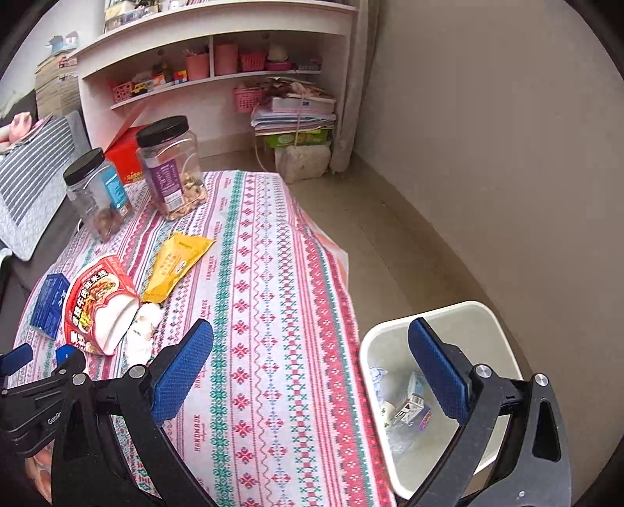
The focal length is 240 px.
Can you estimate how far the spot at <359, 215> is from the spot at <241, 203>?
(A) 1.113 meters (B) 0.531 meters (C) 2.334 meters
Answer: (B) 0.531 meters
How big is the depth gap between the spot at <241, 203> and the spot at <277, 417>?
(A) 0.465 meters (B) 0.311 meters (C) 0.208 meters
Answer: (C) 0.208 meters
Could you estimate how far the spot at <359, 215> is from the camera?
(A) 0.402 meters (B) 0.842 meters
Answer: (B) 0.842 meters
